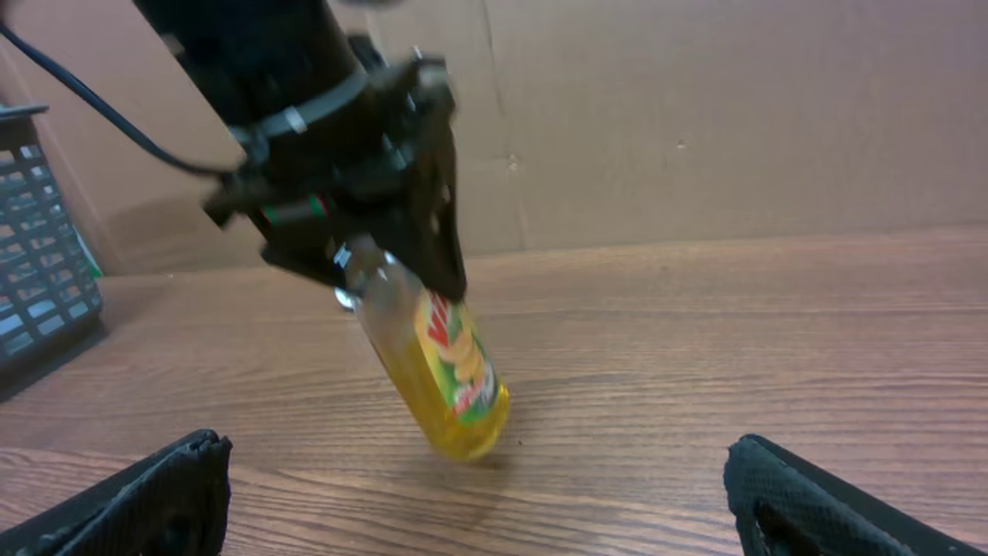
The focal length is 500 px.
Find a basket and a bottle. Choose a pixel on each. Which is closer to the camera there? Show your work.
Basket: pixel (50, 294), depth ≈ 57.0 cm
Bottle: pixel (420, 329), depth ≈ 24.3 cm
Compare the depths: 24.3 < 57.0
Answer: bottle
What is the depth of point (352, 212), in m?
0.193
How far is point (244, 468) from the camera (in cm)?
37.6
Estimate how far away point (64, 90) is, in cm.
76.0
